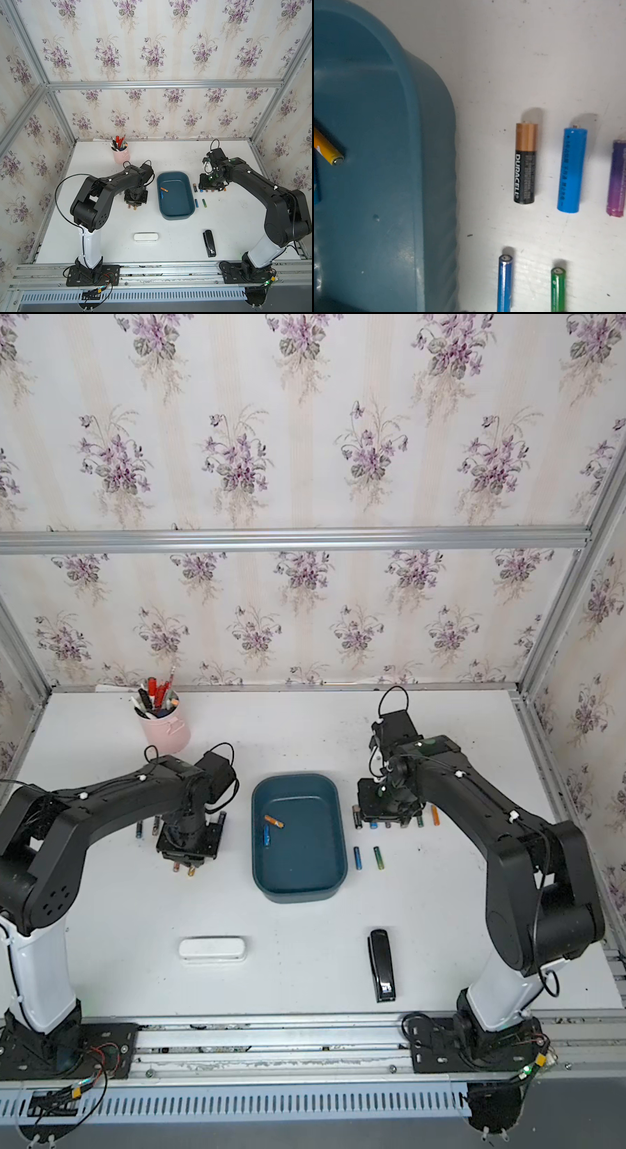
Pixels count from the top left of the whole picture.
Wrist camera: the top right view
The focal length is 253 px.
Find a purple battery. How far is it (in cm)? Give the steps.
Position in the image: (620, 177)
Opposite edges: (614, 216), (622, 140)
Apparent size = sqrt((622 - 614)^2 + (216 - 140)^2) = 76 px
True size: about 4.3 cm
Depth = focal length * true size / apparent size = 253 * 4.3 / 76 = 14.3 cm
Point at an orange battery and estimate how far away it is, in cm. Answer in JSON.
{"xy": [317, 142], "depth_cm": 19.0}
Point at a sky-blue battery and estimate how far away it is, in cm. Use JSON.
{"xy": [571, 170], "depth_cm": 15.2}
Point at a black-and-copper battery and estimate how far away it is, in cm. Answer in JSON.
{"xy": [525, 163], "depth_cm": 15.7}
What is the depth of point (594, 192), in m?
0.163
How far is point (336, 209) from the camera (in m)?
0.209
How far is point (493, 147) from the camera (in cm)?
17.2
